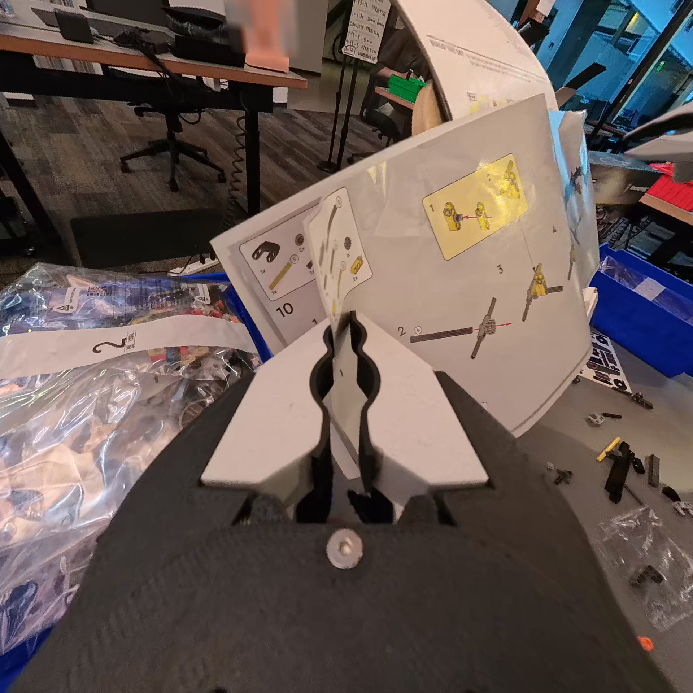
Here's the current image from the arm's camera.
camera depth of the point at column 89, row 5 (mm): 1585
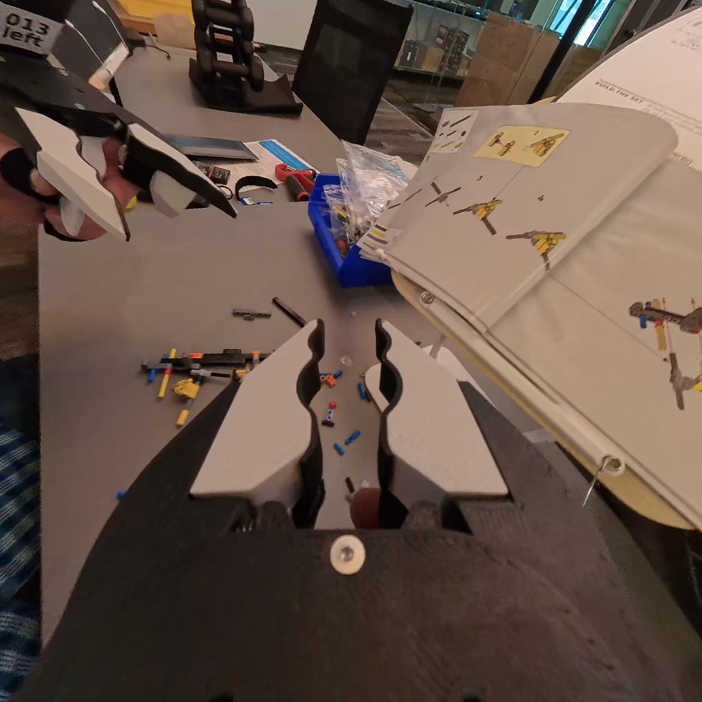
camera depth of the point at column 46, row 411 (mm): 318
